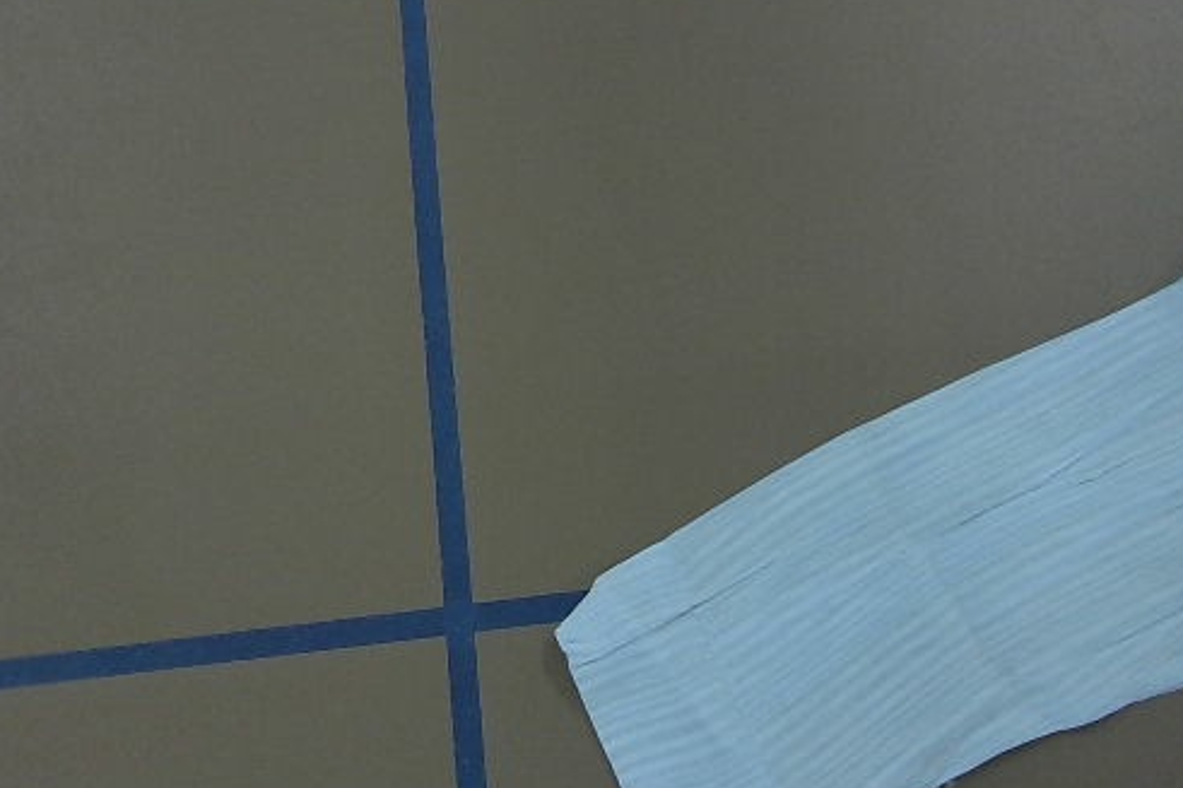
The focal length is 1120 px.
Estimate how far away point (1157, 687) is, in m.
0.393
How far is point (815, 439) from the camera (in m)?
0.416
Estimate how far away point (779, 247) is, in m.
0.435
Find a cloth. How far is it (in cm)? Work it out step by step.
Location: (1121, 512)
Edges: (969, 377), (1160, 690)
Size in pixels = √((1160 − 969)² + (690 − 377)²) = 367 px
True size ≈ 12.8 cm
Depth = focal length × true size ÷ size in pixels = 1120 × 12.8 ÷ 367 = 39.1 cm
